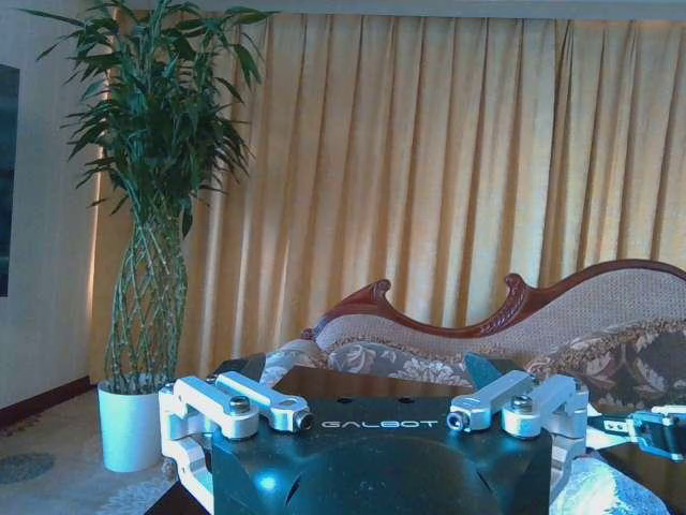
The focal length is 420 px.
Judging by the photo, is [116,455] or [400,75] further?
[400,75]

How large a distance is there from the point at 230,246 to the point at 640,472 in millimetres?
2320

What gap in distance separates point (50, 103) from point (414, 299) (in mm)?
2212

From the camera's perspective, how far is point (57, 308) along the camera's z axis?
235.6 cm

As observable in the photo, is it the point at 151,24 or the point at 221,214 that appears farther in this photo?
the point at 221,214

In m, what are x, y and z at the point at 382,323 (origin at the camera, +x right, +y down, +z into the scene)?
(0.161, 0.261, 1.821)

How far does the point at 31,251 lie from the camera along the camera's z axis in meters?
2.165

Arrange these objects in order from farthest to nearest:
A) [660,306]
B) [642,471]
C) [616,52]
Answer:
[616,52] → [660,306] → [642,471]

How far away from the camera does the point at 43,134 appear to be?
2.178 m

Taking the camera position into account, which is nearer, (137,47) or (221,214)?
(137,47)

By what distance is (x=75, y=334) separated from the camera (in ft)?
8.215

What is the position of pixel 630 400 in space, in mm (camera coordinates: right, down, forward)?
(994, 480, 1456)

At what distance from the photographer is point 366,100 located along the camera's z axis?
94.82 inches

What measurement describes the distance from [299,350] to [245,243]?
104.2 cm

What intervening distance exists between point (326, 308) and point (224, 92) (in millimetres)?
1409

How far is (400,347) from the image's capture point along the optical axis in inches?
65.73

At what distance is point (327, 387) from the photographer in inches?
25.63

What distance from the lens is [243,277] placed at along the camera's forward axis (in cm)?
247.8

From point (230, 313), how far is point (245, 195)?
0.707 metres

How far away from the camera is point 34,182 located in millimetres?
2153

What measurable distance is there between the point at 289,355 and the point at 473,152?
152.5 cm

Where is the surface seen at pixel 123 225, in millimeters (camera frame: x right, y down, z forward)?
(-1348, -225, 2564)

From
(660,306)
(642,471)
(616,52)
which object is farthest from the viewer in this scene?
(616,52)
